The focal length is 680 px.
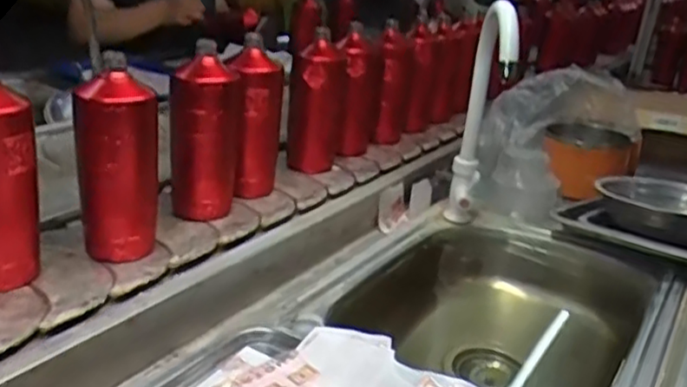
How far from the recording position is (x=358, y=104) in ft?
3.652

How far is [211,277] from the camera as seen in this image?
68.2 cm

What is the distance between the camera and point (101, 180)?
2.295ft

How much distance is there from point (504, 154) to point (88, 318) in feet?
2.103

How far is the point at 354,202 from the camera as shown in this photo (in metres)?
0.922

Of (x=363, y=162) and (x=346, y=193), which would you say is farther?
(x=363, y=162)

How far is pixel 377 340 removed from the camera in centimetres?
60.5

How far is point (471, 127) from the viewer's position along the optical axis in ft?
3.083

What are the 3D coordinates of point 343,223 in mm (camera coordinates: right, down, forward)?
(1, 40, 904)

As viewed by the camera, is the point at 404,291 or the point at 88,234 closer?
the point at 88,234

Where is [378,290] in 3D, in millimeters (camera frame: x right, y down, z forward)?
(43, 119, 838)

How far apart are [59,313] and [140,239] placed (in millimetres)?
143

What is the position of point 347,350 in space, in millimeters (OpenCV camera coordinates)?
(3, 140, 608)

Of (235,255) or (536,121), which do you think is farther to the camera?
(536,121)

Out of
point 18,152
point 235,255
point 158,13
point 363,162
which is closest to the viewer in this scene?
point 18,152

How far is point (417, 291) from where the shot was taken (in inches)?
35.93

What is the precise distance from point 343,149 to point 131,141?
0.472 meters

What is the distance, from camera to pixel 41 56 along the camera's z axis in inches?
75.07

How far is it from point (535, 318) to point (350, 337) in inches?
12.38

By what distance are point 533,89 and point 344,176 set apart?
36.9cm

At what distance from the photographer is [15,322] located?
0.606 metres

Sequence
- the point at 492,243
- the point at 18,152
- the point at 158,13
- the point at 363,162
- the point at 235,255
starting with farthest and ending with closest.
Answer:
the point at 158,13 > the point at 363,162 > the point at 492,243 > the point at 235,255 > the point at 18,152

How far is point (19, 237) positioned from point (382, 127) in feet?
2.216
